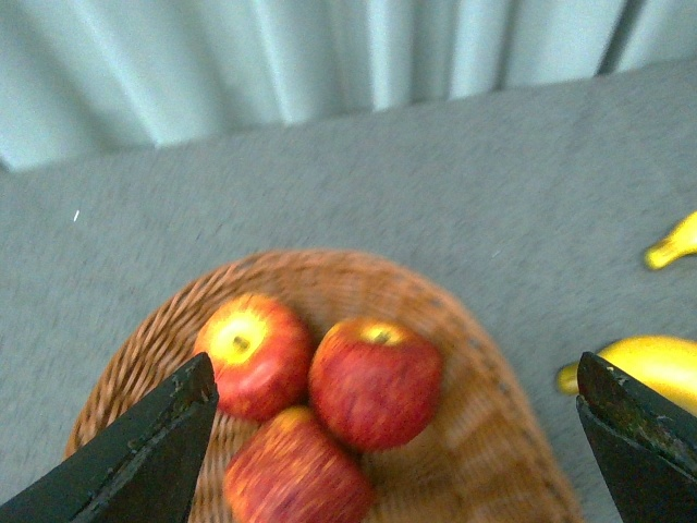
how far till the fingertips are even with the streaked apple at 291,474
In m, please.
0.043 m.
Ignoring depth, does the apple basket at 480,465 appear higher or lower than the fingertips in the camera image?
Lower.
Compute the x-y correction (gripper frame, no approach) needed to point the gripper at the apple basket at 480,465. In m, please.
Right by 0.060 m, down by 0.139 m.
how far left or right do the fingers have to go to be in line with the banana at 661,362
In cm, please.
Right by 17.7 cm.
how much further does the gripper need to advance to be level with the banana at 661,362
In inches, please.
4.5 in.
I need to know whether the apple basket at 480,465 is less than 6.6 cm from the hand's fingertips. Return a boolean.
False
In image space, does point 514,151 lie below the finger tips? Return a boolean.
False.
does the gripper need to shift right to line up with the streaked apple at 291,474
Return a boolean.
False
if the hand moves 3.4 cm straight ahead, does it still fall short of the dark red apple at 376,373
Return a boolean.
True
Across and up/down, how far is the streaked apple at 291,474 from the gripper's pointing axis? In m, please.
Left by 0.036 m, down by 0.111 m.
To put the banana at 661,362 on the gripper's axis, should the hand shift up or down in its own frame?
Down.
